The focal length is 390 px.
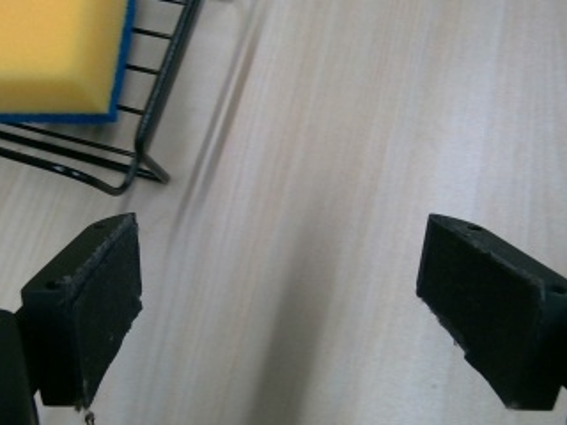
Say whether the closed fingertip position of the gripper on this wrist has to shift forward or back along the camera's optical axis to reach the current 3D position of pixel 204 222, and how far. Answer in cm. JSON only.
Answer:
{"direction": "forward", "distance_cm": 5.9}

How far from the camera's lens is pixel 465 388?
15.8 cm

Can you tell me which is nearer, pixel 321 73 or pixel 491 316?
pixel 491 316

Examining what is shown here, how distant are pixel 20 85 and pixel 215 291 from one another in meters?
0.11

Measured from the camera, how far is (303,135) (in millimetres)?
182

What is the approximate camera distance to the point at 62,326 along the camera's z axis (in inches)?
2.42

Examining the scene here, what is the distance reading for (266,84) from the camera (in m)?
0.19

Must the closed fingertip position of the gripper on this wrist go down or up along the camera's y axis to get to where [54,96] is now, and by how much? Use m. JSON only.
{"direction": "up", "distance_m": 0.047}

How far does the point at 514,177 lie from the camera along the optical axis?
0.18 meters

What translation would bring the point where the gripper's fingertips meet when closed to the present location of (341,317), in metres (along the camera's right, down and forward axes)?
(0.025, 0.036, 0.050)

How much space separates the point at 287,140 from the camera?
181 millimetres

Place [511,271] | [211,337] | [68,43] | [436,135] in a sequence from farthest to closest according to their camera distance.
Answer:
[436,135], [211,337], [68,43], [511,271]

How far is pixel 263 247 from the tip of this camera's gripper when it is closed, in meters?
0.06

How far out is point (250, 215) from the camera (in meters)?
0.17

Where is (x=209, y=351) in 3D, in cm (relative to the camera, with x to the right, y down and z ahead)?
(-3.1, 5.9, 16.0)

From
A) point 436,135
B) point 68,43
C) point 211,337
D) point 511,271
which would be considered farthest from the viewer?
point 436,135

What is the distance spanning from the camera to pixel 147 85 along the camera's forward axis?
0.19 m

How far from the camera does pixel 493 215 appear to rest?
0.571 ft

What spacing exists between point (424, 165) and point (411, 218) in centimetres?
2.5

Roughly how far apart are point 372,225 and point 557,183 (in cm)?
8.1

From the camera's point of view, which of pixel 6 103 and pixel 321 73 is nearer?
pixel 6 103

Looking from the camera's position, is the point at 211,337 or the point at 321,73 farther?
the point at 321,73

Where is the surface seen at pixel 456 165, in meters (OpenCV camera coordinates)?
(0.076, -0.021, 0.179)

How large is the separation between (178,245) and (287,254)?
0.05 m

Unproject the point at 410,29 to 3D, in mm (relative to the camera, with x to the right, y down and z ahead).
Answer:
(62, -90, 195)

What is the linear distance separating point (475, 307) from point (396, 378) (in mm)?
91

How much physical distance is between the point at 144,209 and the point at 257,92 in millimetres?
78
